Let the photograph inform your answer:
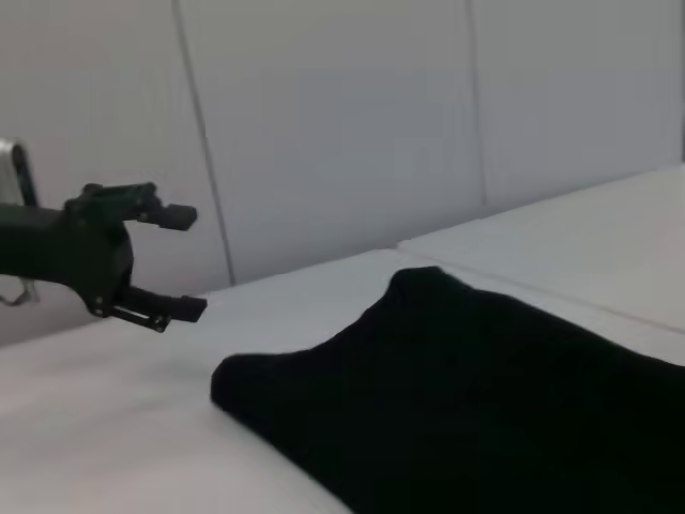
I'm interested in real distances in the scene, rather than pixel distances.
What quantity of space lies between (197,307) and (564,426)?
26.9 centimetres

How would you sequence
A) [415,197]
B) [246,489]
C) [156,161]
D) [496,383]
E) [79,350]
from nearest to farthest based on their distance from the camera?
[246,489], [496,383], [79,350], [156,161], [415,197]

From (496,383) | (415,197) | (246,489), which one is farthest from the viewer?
(415,197)

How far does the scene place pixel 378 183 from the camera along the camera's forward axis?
89.8 cm

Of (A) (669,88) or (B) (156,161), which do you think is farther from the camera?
(A) (669,88)

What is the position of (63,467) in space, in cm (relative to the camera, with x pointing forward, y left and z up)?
(41.5, 18.1, -13.2)

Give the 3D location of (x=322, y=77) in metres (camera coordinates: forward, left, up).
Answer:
(0.830, 0.034, 0.231)

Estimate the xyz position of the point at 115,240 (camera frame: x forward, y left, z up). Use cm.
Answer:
(43.2, 15.5, 1.2)

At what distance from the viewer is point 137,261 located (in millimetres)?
788

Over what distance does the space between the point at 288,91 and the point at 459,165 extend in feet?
0.918

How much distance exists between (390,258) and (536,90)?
37.7 centimetres

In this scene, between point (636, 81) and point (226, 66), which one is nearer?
point (226, 66)

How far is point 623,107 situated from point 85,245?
2.936 feet

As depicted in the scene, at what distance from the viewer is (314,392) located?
46.5 centimetres

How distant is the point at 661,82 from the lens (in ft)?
3.478

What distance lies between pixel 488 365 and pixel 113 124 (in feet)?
1.687

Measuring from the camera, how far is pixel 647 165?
108.9cm

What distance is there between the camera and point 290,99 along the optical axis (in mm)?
820

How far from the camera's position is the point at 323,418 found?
42.9cm

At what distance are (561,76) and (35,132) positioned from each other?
28.49 inches

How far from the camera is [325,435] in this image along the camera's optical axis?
0.410m

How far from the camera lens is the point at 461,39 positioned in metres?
0.899

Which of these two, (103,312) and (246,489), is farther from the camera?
(103,312)
